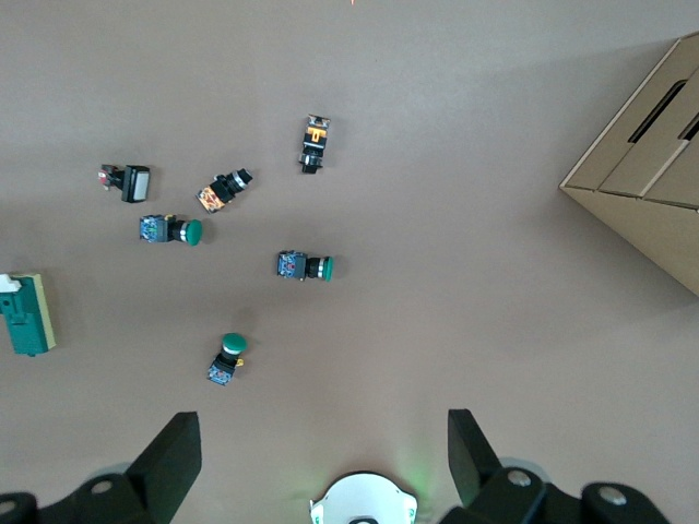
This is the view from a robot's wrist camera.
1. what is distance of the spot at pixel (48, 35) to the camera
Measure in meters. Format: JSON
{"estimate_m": 0.550}
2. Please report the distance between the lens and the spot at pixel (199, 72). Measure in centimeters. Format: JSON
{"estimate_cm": 56.5}
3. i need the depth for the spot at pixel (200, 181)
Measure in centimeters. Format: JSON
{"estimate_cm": 60.3}
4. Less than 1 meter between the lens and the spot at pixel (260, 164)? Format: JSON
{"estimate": true}
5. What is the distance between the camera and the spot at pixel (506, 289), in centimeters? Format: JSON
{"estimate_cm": 65.5}
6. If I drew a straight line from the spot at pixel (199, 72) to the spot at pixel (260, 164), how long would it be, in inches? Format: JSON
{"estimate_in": 5.6}
